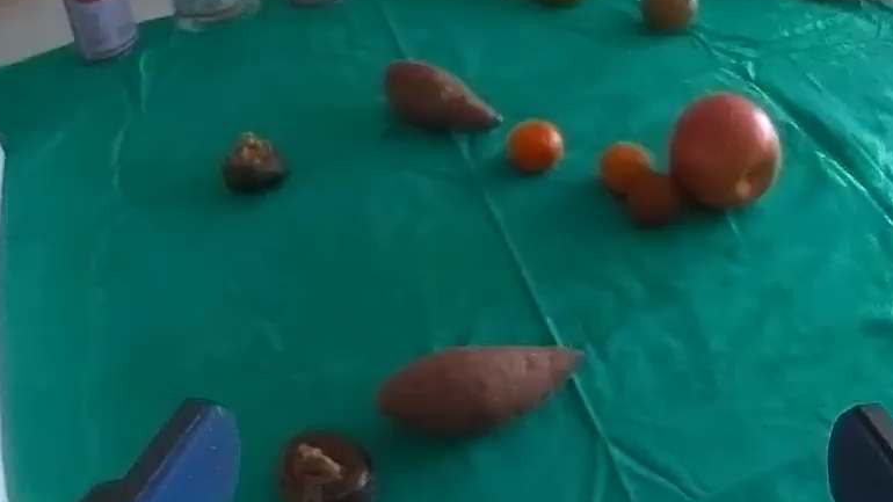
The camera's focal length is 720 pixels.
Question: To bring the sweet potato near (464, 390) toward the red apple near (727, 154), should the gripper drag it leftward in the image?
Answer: No

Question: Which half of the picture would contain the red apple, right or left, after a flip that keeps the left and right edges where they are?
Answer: Right

